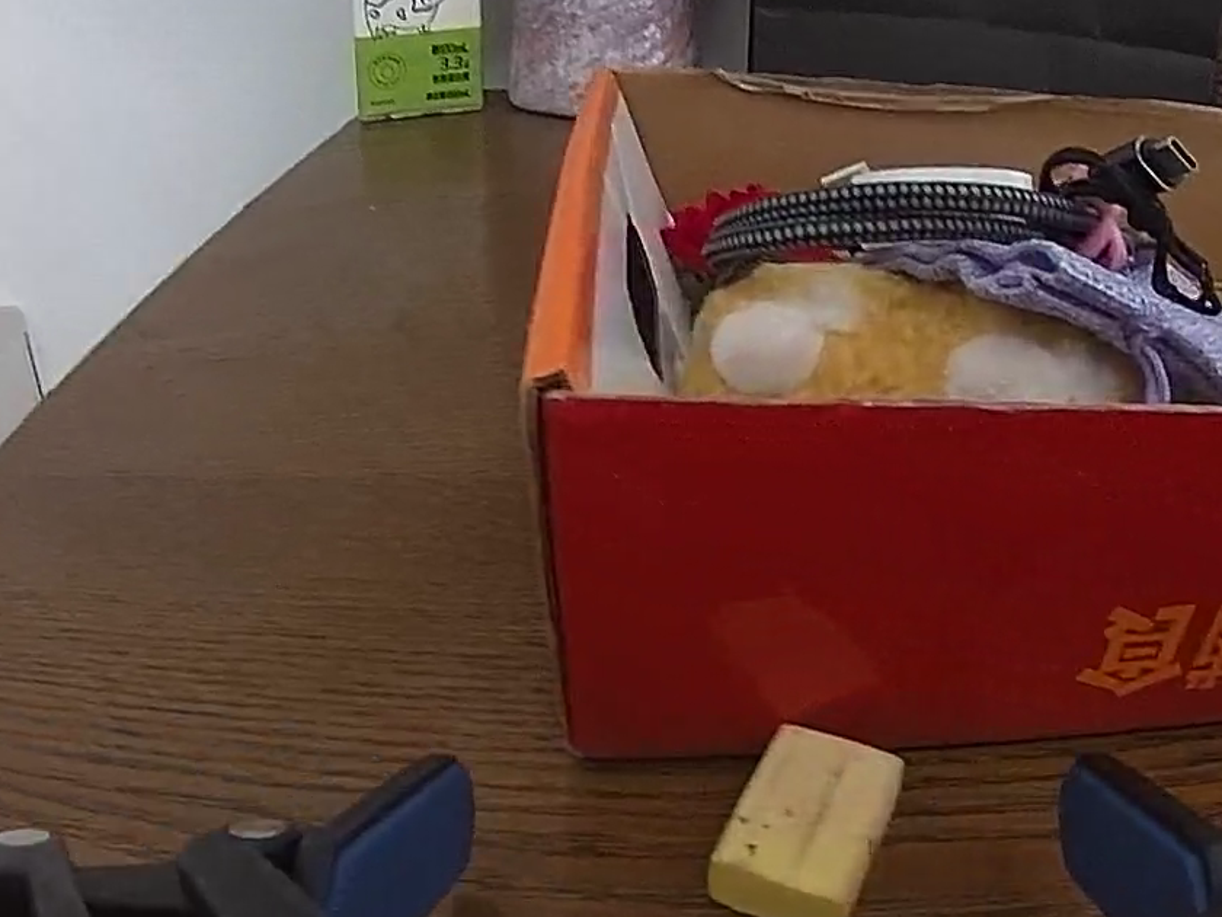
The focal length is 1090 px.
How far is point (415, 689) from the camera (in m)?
0.197
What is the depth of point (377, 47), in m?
0.535
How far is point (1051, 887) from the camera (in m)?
0.164
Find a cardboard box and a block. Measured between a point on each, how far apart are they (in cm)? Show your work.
Cardboard box: at (888, 574), depth ~ 16.0 cm
Block: at (815, 811), depth ~ 16.1 cm
Difference across the image ~ 3.8 cm
Depth difference = 16.1 - 16.0 = 0.1 cm
Distance = sqrt(difference across the image**2 + depth difference**2) = sqrt(3.8**2 + 0.1**2) = 3.8 cm
